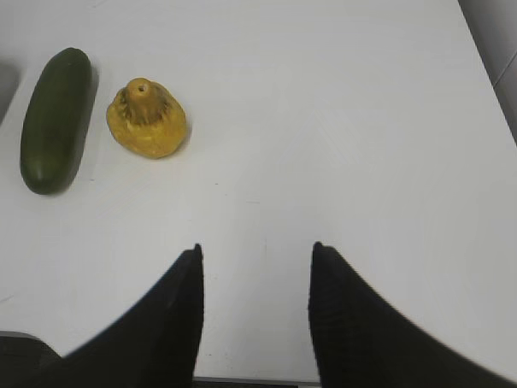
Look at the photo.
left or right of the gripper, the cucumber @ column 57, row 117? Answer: Left.
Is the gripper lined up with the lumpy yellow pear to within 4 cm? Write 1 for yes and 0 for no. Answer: 0
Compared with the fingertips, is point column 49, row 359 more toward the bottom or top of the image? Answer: Bottom.
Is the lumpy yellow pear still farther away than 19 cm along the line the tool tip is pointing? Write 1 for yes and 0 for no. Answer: 1
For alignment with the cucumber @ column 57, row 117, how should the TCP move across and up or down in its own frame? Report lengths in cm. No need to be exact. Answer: Left 18 cm / down 3 cm.
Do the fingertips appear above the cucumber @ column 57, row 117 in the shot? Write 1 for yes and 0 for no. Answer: 0.
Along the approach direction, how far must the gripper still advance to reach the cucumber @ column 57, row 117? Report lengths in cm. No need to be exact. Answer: 29 cm.
